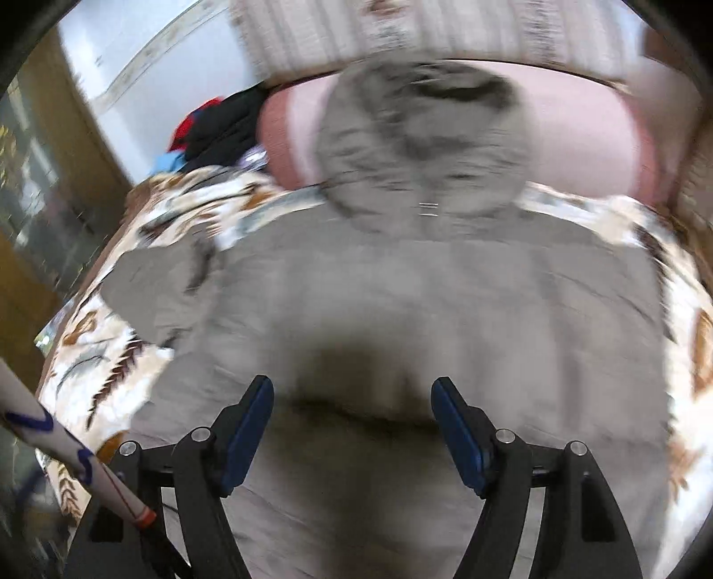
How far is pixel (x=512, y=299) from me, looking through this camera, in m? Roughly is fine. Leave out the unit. 0.20
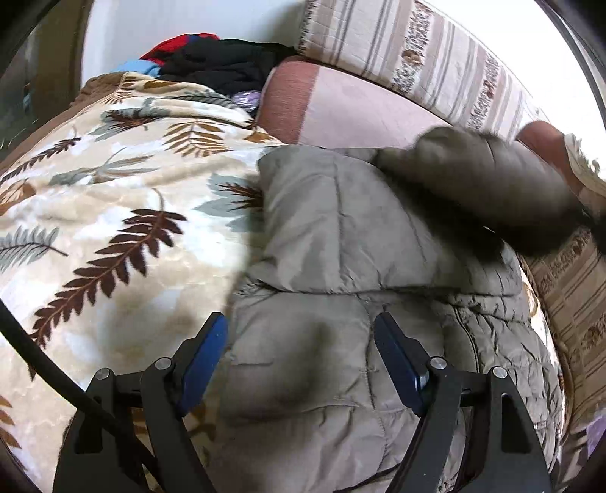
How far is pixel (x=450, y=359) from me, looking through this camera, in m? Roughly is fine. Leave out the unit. 0.17
